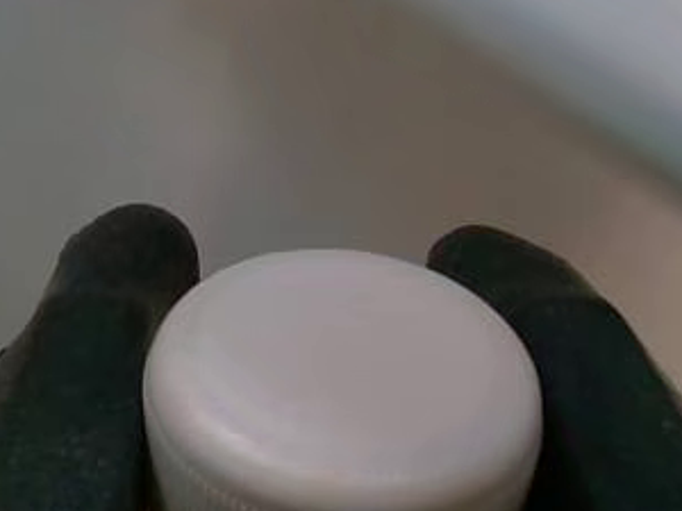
Input: How far from the camera would you say the white cap at (342, 434) is?
Output: 6.0 cm
Input: For the log: distance between the point at (678, 430) and the white cap at (342, 434)?
Output: 2.3 cm
Input: How far does the point at (462, 323) lie from the point of view of this shot?
Output: 7.0 cm
Input: What's the depth of the point at (110, 348) in this frame?
Output: 6.7 cm
Input: Find the distance between the point at (39, 430) and the camera.
Output: 6.0 cm
Input: How far back from the lens is the point at (542, 357)?
Output: 7.2 cm
